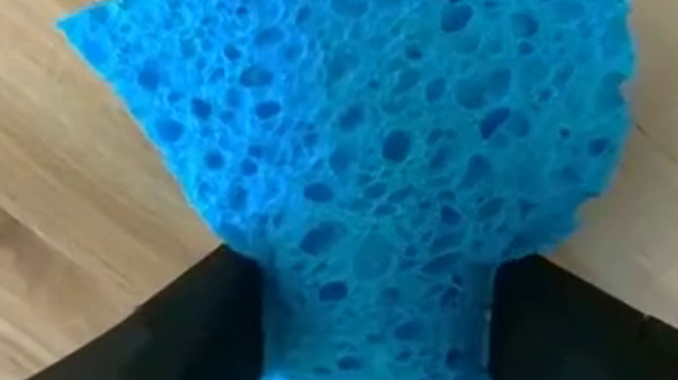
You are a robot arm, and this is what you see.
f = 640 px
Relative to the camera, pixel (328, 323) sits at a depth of 3.4 inches.
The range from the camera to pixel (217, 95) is 3.0 inches.
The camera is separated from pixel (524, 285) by 3.4 inches.
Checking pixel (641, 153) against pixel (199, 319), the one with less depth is pixel (199, 319).
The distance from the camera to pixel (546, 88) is 3.0 inches.
